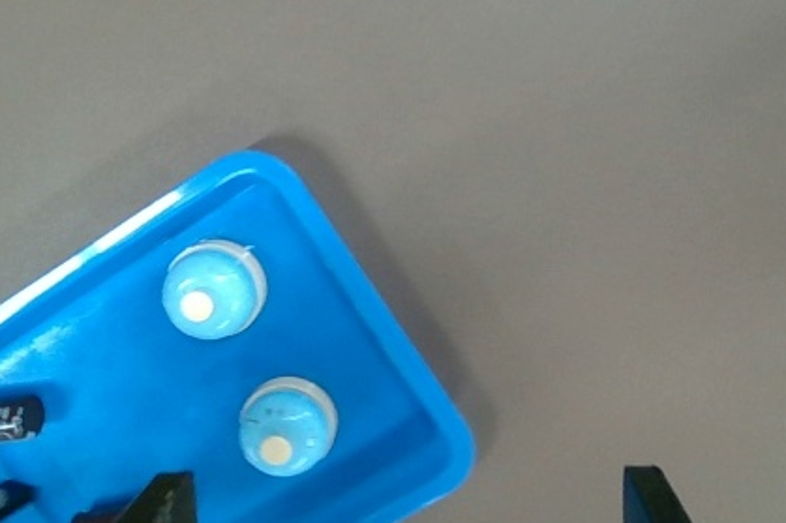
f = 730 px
**From the jaws, how far left or right is the shallow bright-blue plastic tray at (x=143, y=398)?
A. right: 204 millimetres B. left: 204 millimetres**
B. left: 204 millimetres

**Compute the depth of the shallow bright-blue plastic tray in camera coordinates.
A. 287 millimetres B. 499 millimetres C. 165 millimetres D. 870 millimetres**
B. 499 millimetres

